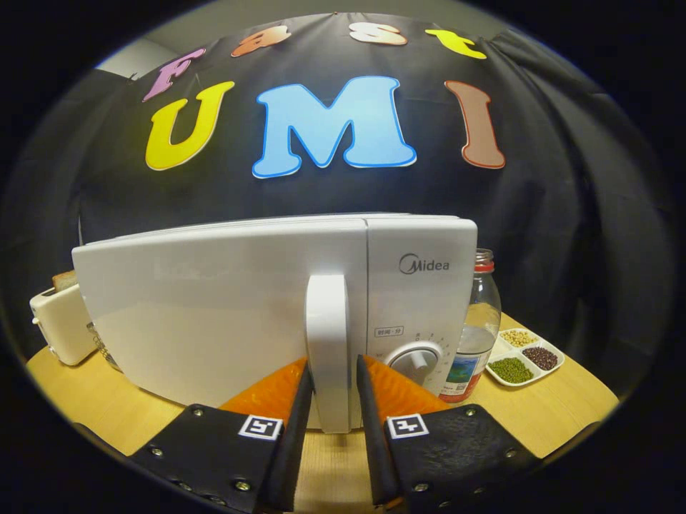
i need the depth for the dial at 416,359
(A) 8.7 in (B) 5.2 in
B

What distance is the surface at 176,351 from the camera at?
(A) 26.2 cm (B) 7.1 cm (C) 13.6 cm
C

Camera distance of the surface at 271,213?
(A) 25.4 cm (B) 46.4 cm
B

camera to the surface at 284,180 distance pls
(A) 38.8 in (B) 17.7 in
B

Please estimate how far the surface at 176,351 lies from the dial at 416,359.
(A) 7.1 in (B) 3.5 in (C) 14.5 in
A

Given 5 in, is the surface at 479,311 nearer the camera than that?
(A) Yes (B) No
B

